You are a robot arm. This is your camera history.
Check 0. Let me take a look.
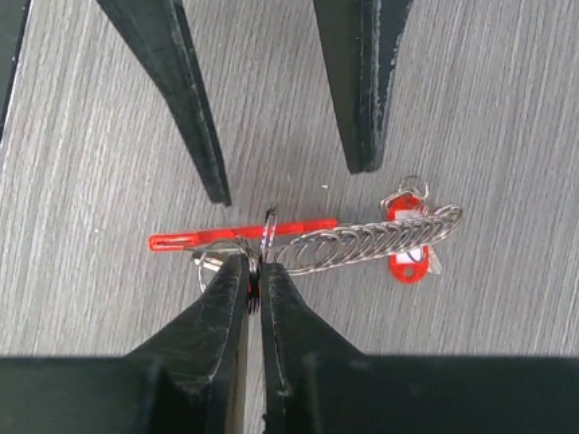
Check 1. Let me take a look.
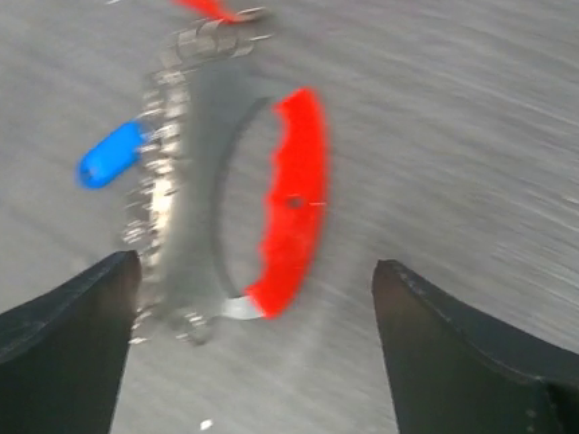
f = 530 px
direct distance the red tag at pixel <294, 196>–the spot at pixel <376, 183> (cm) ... 4
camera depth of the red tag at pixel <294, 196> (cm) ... 26
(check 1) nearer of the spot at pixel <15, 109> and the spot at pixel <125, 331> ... spot at pixel <125, 331>
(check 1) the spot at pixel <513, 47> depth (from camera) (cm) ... 25
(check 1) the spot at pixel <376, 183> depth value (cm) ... 26
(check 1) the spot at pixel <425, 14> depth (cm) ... 26
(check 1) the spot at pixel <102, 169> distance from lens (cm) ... 28
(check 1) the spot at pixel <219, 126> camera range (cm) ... 28
